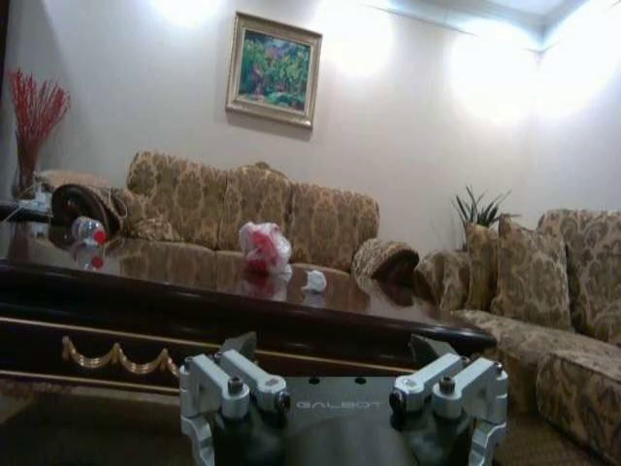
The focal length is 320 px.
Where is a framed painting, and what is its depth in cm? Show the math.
Pixel: (275, 55)
Opposite edges: (230, 64), (317, 75)
Apparent size = sqrt((317 - 230)**2 + (75 - 64)**2) = 88 px
Actual size ~ 78.8 cm
Depth = focal length * actual size / apparent size = 320 * 78.8 / 88 = 286.5 cm
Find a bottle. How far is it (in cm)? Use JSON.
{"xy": [87, 230], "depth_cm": 103.8}
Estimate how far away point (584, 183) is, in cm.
253.0
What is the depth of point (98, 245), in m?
1.05
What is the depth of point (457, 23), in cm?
310.2
